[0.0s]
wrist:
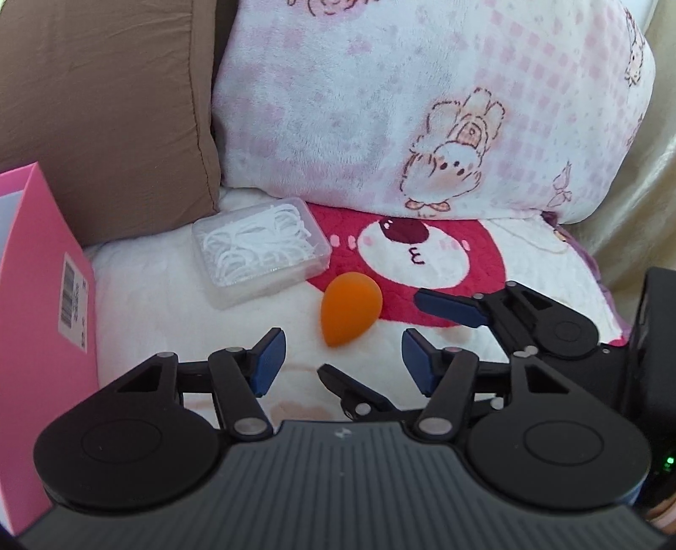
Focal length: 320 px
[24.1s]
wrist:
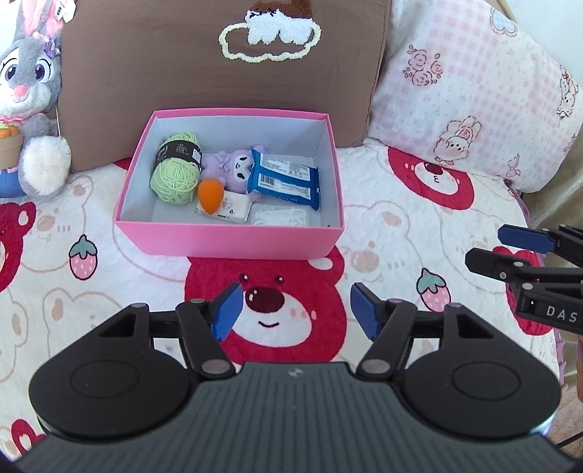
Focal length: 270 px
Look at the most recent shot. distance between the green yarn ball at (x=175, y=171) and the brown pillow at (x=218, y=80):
158 mm
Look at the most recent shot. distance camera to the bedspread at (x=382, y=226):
451 mm
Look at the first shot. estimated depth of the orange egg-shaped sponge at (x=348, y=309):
200 mm
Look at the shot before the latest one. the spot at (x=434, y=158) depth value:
256 mm
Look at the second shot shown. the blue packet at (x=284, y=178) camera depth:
428 mm
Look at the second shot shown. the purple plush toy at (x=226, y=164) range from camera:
421 mm
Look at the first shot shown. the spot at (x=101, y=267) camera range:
189 mm
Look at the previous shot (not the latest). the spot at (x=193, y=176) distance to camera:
207 mm
